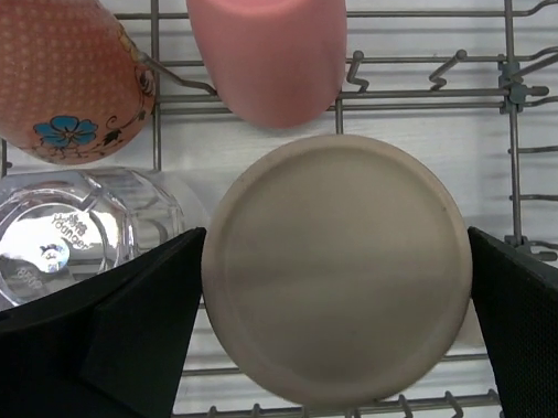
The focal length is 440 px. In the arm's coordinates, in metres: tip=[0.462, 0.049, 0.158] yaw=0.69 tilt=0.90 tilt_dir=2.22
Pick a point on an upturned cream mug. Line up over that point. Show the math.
Upturned cream mug: pixel (337, 269)
Spot straight below the gripper: (332, 223)
Error right in the picture ~ 0.001 m
Error up in the picture ~ -0.010 m
Picture right, in the arm's axes = (cos(yaw), sin(yaw)) = (cos(0.69), sin(0.69)) = (0.771, 0.637)
Picture up, in the arm's axes = (-sin(yaw), cos(yaw)) = (-0.637, 0.771)
Move = error right * picture right + error up * picture up = 0.001 * (0.771, 0.637) + (-0.010) * (-0.637, 0.771) = (0.007, -0.007) m
New position = tip + move = (0.462, 0.049) + (0.007, -0.007) = (0.469, 0.042) m
Length of the move = sqrt(0.007**2 + (-0.007)**2) = 0.010 m
Lined up before the move (within 0.02 m)? 0.010 < 0.02, so yes
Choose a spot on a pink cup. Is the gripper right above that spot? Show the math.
Pink cup: pixel (268, 10)
Spot straight below the gripper: (332, 223)
Error right in the picture ~ -0.022 m
Error up in the picture ~ 0.074 m
Picture right, in the arm's axes = (cos(yaw), sin(yaw)) = (cos(0.69), sin(0.69)) = (0.771, 0.637)
Picture up, in the arm's axes = (-sin(yaw), cos(yaw)) = (-0.637, 0.771)
Move = error right * picture right + error up * picture up = -0.022 * (0.771, 0.637) + 0.074 * (-0.637, 0.771) = (-0.064, 0.043) m
New position = tip + move = (0.462, 0.049) + (-0.064, 0.043) = (0.398, 0.092) m
Length of the move = sqrt((-0.064)**2 + 0.043**2) = 0.077 m
Lined up (within 0.02 m)? 0.077 >= 0.02, so no
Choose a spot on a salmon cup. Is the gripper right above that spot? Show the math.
Salmon cup: pixel (46, 43)
Spot straight below the gripper: (332, 223)
Error right in the picture ~ -0.109 m
Error up in the picture ~ 0.068 m
Picture right, in the arm's axes = (cos(yaw), sin(yaw)) = (cos(0.69), sin(0.69)) = (0.771, 0.637)
Picture up, in the arm's axes = (-sin(yaw), cos(yaw)) = (-0.637, 0.771)
Move = error right * picture right + error up * picture up = -0.109 * (0.771, 0.637) + 0.068 * (-0.637, 0.771) = (-0.127, -0.017) m
New position = tip + move = (0.462, 0.049) + (-0.127, -0.017) = (0.335, 0.032) m
Length of the move = sqrt((-0.127)**2 + (-0.017)**2) = 0.128 m
Lined up (within 0.02 m)? 0.128 >= 0.02, so no
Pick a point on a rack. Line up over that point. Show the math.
Rack: pixel (547, 99)
Spot straight below the gripper: (332, 223)
Error right in the picture ~ 0.145 m
Error up in the picture ~ 0.067 m
Picture right, in the arm's axes = (cos(yaw), sin(yaw)) = (cos(0.69), sin(0.69)) = (0.771, 0.637)
Picture up, in the arm's axes = (-sin(yaw), cos(yaw)) = (-0.637, 0.771)
Move = error right * picture right + error up * picture up = 0.145 * (0.771, 0.637) + 0.067 * (-0.637, 0.771) = (0.069, 0.144) m
New position = tip + move = (0.462, 0.049) + (0.069, 0.144) = (0.531, 0.193) m
Length of the move = sqrt(0.069**2 + 0.144**2) = 0.160 m
Lined up before the move (within 0.02 m)? 0.160 >= 0.02, so no
